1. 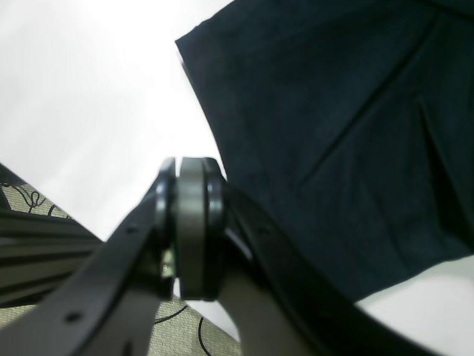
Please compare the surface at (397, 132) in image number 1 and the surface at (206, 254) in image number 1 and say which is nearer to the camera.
The surface at (206, 254) in image number 1

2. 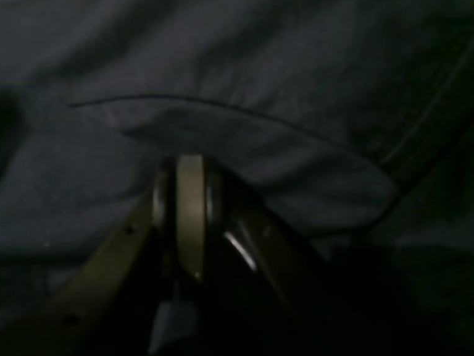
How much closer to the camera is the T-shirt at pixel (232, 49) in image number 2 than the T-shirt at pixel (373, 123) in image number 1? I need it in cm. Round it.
7 cm

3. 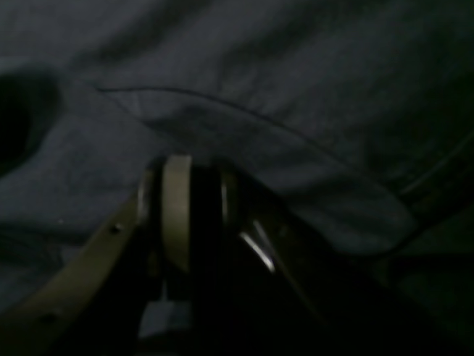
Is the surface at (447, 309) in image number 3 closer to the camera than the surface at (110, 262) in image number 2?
No

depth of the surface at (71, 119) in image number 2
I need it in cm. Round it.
13 cm

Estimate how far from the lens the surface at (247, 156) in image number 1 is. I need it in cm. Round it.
18 cm

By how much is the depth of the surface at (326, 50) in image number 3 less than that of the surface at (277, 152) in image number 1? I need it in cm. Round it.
7 cm

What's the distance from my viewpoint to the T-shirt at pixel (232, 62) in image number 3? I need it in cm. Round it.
12 cm

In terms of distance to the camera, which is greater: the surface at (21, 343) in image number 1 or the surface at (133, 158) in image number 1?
The surface at (133, 158) in image number 1

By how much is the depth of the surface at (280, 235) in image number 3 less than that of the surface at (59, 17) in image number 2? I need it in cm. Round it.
6 cm

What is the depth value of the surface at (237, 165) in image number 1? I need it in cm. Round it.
18 cm

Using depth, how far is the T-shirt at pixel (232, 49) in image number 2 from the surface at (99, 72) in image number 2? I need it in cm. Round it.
5 cm

